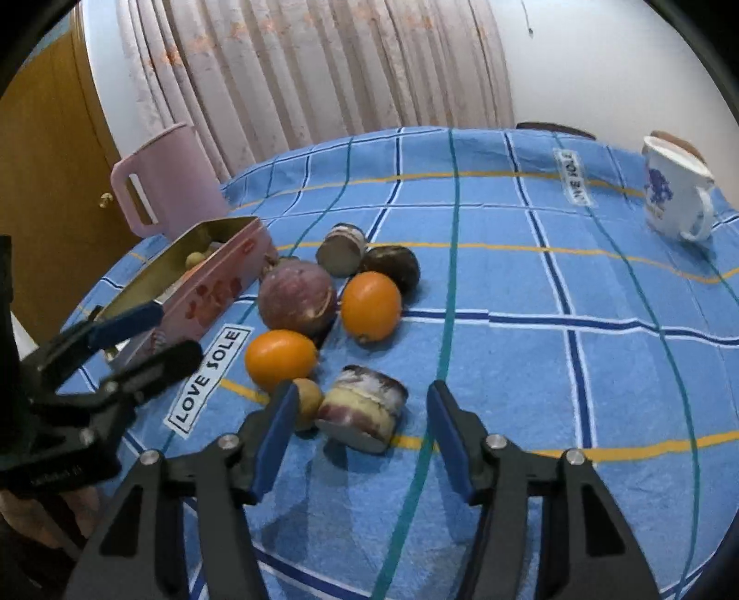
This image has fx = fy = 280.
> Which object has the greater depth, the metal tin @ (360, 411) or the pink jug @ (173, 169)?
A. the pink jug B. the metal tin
A
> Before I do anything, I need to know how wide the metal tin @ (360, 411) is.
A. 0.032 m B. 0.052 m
A
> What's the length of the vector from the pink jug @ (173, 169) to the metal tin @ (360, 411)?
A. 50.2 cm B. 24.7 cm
A
